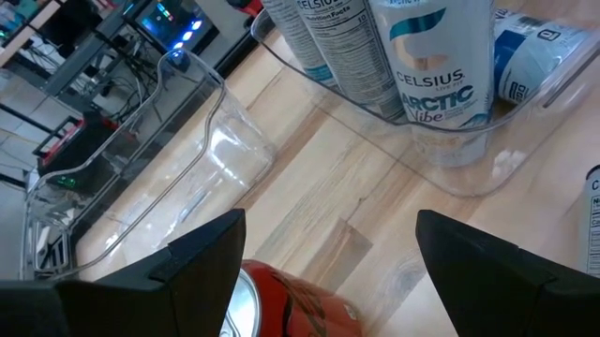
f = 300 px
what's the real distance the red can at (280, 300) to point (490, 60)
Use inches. 6.9
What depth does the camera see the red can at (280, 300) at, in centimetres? 14.6
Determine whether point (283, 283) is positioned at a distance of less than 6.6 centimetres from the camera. no
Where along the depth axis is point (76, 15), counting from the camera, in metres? 2.396
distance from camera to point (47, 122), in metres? 2.940
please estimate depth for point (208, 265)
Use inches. 3.0
